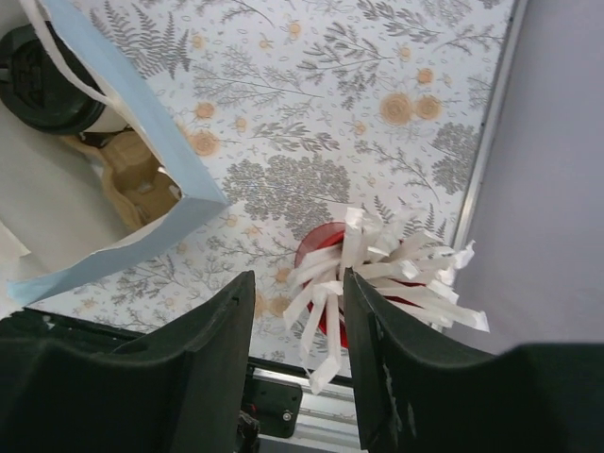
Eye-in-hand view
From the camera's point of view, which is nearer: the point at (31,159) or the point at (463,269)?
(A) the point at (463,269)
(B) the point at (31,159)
(B)
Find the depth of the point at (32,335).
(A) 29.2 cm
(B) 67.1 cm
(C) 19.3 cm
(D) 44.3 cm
(D)
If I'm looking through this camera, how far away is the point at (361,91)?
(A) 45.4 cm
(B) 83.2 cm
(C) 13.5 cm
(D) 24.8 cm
(A)
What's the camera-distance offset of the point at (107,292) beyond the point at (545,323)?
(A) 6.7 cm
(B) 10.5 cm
(B)
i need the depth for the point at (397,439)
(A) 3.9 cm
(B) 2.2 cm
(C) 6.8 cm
(C)
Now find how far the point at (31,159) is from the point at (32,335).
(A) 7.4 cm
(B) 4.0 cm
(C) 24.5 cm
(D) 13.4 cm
(C)
